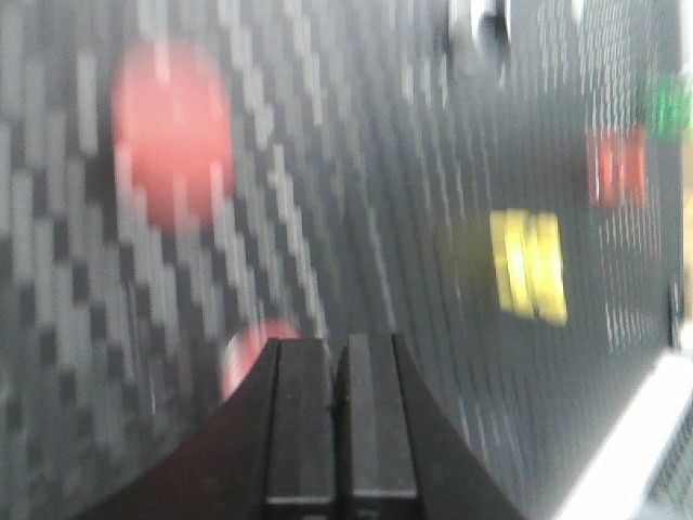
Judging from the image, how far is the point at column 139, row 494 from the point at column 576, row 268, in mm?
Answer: 424 mm
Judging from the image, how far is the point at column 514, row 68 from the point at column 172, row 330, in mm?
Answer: 259 mm
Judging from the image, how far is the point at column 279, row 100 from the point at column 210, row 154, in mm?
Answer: 53 mm
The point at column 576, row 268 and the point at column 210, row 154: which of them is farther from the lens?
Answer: the point at column 576, row 268
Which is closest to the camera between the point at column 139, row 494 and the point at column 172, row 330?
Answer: the point at column 139, row 494
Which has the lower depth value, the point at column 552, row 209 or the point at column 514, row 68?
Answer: the point at column 514, row 68
